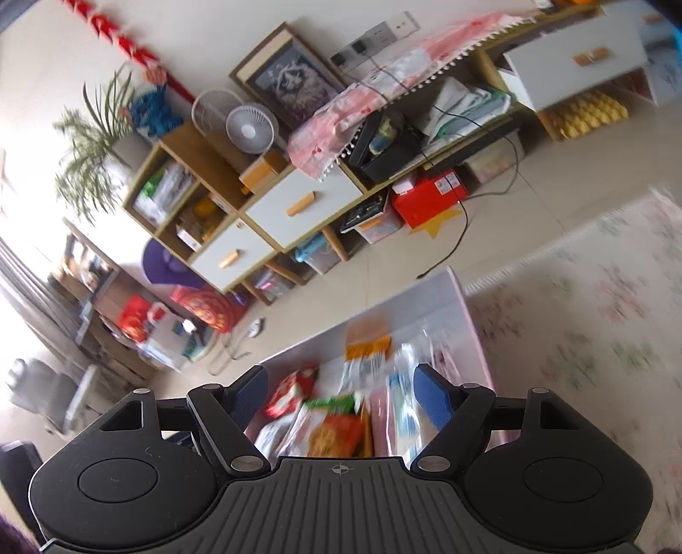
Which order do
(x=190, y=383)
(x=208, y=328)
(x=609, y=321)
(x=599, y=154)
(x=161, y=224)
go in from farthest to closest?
1. (x=208, y=328)
2. (x=190, y=383)
3. (x=161, y=224)
4. (x=599, y=154)
5. (x=609, y=321)

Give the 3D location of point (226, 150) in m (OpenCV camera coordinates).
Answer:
(-0.409, -0.508, 0.995)

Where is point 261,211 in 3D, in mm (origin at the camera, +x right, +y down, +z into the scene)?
(-272, -278, 1020)

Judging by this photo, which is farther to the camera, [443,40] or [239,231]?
[239,231]

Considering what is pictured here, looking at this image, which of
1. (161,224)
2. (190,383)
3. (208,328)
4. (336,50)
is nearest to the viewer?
(336,50)

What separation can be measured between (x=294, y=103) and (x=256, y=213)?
0.425 meters

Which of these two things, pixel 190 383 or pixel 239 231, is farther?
pixel 190 383

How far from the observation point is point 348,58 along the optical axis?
0.852 meters

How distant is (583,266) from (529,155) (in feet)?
2.740

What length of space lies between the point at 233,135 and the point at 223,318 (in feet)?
2.909

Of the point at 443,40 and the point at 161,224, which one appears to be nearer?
the point at 443,40

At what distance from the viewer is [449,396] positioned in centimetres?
9.3

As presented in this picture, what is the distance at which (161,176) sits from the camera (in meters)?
0.947

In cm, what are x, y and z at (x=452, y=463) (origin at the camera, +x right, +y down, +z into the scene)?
(2.3, 3.5, 5.6)

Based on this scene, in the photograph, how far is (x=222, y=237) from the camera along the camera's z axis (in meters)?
1.113

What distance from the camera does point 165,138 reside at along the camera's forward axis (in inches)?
33.72

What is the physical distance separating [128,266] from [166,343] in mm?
553

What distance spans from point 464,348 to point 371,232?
88.6cm

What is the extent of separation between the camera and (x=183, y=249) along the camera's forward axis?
47.41 inches

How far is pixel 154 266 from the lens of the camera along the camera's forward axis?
1.254 meters

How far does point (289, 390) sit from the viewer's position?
0.327 meters

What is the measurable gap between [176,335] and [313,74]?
1515 millimetres

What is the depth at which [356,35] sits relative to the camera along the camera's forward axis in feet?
2.653
